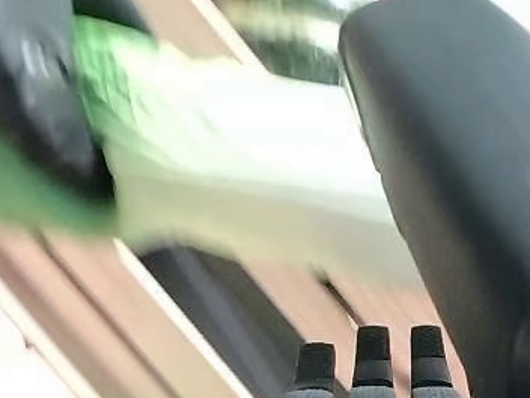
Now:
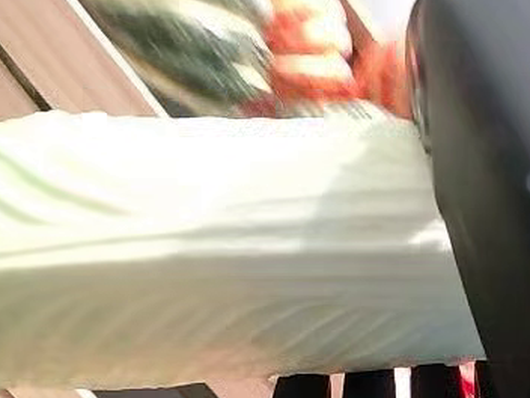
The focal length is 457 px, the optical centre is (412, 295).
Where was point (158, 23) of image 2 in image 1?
[294, 48]
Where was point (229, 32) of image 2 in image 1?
hidden
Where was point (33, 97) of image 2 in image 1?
hidden
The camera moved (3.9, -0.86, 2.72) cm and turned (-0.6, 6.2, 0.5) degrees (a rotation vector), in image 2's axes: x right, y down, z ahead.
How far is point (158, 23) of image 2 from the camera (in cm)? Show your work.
Match in image 1: (294, 48)
Lens distortion: small
Without the rotation = (294, 48) rotated by (0.6, -6.2, -0.5) degrees = (236, 34)
Shift in x = 236 - 158 = 78 px
Pixels from centre = 236 - 412 = -176 px
Depth = (focal length * move right - pixels from centre * move ahead) / shift = (457 * 3.9 - (-176) * 2.72) / 78 = (1782.3 - (-478.72)) / 78 = 2261.02 / 78 = 29.0 cm
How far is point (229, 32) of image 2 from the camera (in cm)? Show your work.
Match in image 1: hidden, so can't triangulate
Estimated depth ≈ 31.0 cm
